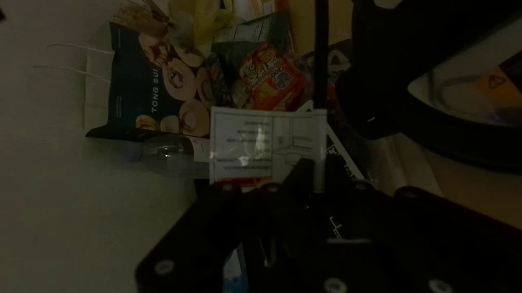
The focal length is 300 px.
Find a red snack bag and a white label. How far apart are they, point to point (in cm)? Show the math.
Red snack bag: at (272, 78), depth ≈ 59.1 cm
White label: at (200, 143), depth ≈ 56.2 cm
Difference in the image plane ≈ 18.7 cm
Depth difference = 59.1 - 56.2 = 2.9 cm
Total distance = √(difference in the image plane² + depth difference²) = √(18.7² + 2.9²) = 18.9 cm
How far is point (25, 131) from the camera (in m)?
0.533
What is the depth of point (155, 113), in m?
0.611
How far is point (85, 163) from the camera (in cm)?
59.0
